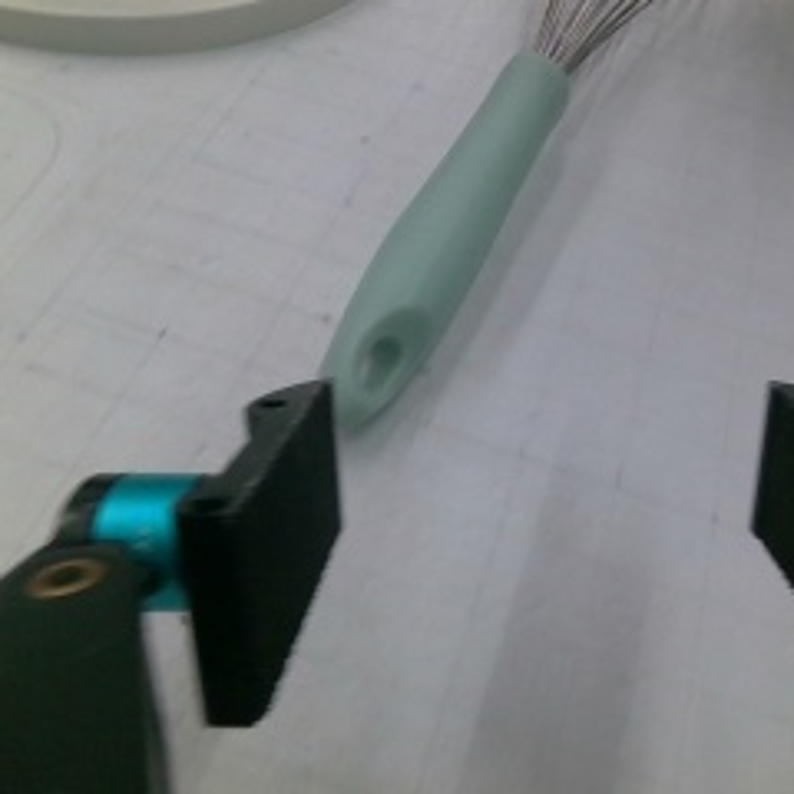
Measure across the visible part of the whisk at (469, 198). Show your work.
Real size ~ 2.2 cm
Edges: (432, 175), (505, 221)
Apparent size = sqrt((505 - 432)**2 + (221 - 175)**2) = 86 px
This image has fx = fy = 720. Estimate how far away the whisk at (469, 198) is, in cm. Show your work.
Depth = focal length * real size / apparent size = 720 * 2.2 / 86 = 18.4 cm
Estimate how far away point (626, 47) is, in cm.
26.3
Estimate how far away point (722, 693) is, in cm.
15.1
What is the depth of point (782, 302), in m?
0.21
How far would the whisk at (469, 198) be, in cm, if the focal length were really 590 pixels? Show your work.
Depth = focal length * real size / apparent size = 590 * 2.2 / 86 = 15.1 cm
